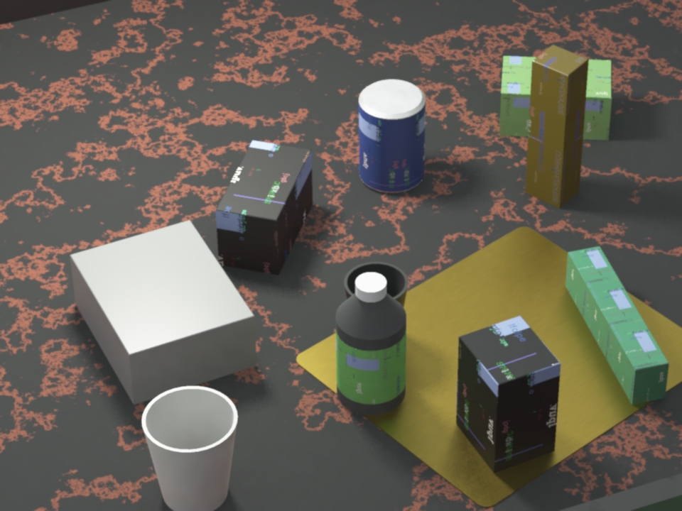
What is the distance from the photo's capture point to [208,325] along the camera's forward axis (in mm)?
2208

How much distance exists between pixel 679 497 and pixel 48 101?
1218mm

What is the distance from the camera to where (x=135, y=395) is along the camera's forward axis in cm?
221.1

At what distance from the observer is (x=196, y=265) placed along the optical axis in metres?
2.281

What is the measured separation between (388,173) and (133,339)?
1.356 ft

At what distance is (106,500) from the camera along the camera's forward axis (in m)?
2.116

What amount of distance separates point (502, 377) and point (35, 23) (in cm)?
96.4

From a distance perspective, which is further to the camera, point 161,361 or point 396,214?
point 396,214

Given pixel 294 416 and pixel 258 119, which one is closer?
pixel 294 416

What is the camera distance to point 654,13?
2.765m

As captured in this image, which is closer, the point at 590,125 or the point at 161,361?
the point at 161,361

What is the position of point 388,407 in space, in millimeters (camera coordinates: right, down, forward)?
(48, 152, 2202)

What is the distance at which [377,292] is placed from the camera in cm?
212.7

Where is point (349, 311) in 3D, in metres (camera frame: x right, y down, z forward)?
(0.008, 0.055, 2.148)

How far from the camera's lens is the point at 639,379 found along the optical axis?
2.188m

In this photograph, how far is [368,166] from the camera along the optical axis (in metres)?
2.470

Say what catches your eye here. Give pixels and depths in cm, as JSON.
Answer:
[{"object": "box", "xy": [507, 393], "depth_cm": 207.5}, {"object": "bottle", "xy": [371, 348], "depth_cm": 214.6}]

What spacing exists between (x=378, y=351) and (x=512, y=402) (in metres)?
0.148
